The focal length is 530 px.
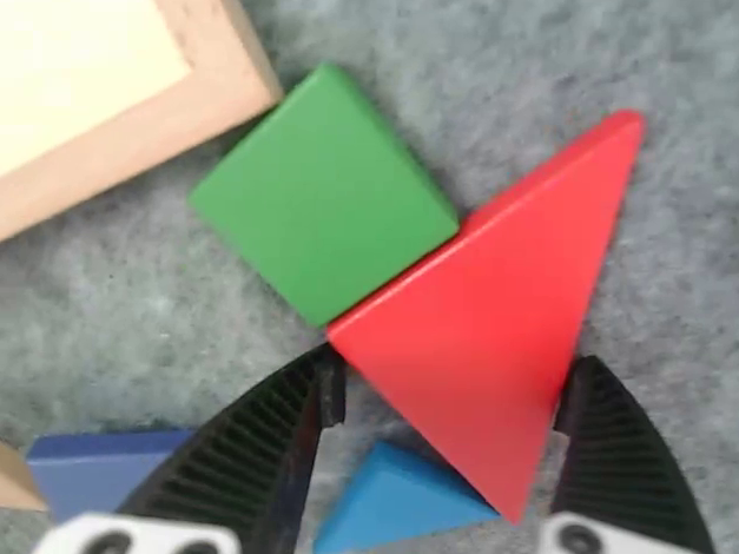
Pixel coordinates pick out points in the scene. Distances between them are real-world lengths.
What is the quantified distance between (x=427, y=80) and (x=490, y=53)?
0.012 metres

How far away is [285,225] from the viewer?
0.101m

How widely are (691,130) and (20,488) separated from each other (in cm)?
18.4

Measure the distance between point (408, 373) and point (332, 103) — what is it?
59 millimetres

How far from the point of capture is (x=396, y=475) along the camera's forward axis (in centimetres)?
13.6

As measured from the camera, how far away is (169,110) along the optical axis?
0.293 ft

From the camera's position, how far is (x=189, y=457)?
88 millimetres

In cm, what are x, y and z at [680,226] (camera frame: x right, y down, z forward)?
(6.2, -1.0, 10.4)

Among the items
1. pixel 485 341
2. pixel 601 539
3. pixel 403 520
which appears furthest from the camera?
pixel 403 520

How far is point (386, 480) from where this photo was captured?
0.450 feet

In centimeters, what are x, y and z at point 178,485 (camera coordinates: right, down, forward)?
(-3.0, 3.2, 8.4)

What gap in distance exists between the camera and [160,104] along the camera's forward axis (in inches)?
3.50

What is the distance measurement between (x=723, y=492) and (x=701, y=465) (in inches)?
0.51

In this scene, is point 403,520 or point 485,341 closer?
point 485,341

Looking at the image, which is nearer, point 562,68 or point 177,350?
point 562,68

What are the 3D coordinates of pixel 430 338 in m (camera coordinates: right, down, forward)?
(0.013, 0.013, 0.113)

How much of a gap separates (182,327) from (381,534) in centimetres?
8.1

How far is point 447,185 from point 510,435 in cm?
6.4

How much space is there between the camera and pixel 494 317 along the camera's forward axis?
0.361 ft

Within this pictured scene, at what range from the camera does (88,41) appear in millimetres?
87

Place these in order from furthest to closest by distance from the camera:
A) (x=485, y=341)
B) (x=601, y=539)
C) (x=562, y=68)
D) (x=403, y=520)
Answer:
(x=403, y=520) > (x=485, y=341) > (x=562, y=68) > (x=601, y=539)

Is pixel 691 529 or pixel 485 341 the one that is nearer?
pixel 691 529

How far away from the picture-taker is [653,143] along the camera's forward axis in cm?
9.7
